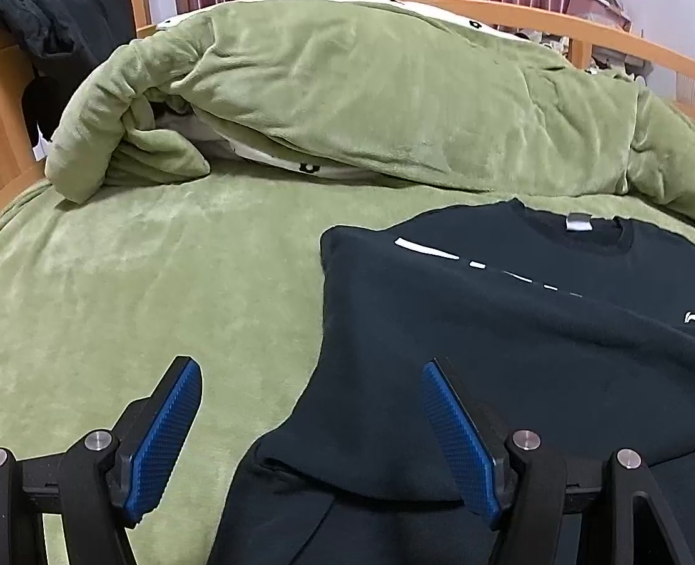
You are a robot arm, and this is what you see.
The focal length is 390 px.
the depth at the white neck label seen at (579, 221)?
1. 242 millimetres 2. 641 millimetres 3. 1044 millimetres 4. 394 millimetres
4.
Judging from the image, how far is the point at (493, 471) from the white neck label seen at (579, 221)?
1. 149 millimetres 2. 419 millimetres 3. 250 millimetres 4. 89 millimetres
2.
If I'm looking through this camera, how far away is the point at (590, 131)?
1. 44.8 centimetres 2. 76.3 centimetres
1.
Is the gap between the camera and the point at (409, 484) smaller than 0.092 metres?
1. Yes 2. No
2.
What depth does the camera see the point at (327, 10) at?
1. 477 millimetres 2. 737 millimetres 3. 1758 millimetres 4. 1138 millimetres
1.
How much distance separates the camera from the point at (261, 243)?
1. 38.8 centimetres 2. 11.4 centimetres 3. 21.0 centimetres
1.
